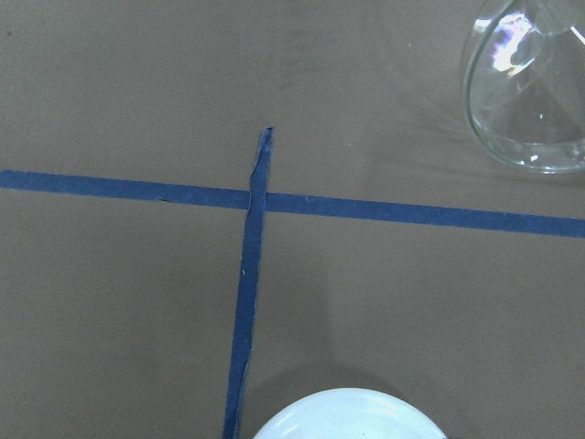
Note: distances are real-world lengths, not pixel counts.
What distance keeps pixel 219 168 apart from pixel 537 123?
16.9 centimetres

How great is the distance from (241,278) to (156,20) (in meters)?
0.147

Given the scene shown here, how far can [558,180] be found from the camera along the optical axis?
0.725 ft

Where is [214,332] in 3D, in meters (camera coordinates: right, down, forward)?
(-0.038, 0.053, 0.205)

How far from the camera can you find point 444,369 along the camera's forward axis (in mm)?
204

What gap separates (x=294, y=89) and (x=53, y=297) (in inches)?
6.31

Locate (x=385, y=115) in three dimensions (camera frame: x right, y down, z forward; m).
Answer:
(0.049, -0.056, 0.225)

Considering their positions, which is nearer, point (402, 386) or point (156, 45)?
point (402, 386)

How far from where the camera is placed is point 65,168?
21.6 cm

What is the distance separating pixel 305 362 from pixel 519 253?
120 mm

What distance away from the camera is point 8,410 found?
0.647ft

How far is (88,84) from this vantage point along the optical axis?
22.4 cm

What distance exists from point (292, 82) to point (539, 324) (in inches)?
6.90

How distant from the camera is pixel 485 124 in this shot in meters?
0.225

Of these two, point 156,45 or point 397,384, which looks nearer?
point 397,384

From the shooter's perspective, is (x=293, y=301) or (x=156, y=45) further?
(x=156, y=45)

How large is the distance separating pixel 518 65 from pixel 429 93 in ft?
0.172

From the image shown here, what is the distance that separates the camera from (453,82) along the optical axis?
0.229 meters

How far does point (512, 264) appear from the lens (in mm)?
213

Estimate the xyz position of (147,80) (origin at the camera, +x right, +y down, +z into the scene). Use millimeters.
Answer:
(-77, -75, 225)

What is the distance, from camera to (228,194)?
0.708 ft
